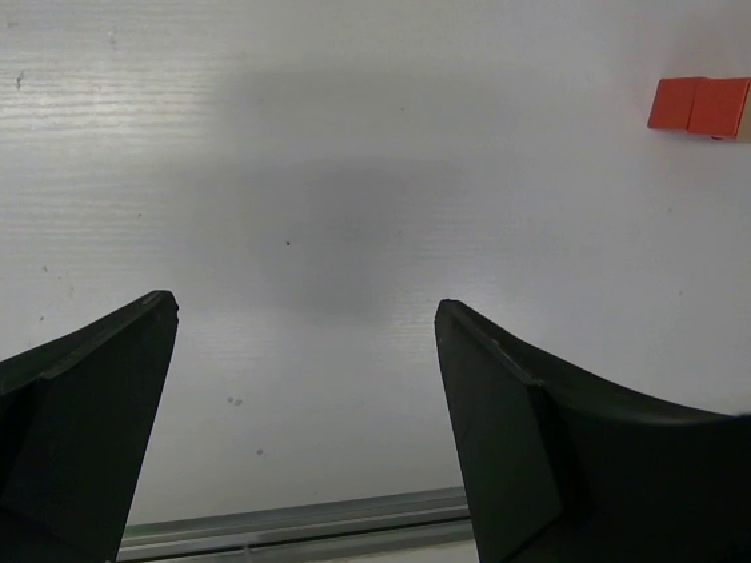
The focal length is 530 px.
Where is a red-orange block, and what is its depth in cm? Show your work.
Pixel: (675, 92)
Edges: (667, 128), (681, 77)
Span in pixels = √((681 − 667)² + (128 − 77)²) = 53 px
Physical span ≈ 3.0 cm
Depth = focal length × physical span / span in pixels = 530 × 3.0 / 53 = 30.0 cm
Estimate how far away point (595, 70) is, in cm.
30.7
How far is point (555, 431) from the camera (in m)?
0.073
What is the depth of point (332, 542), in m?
0.364
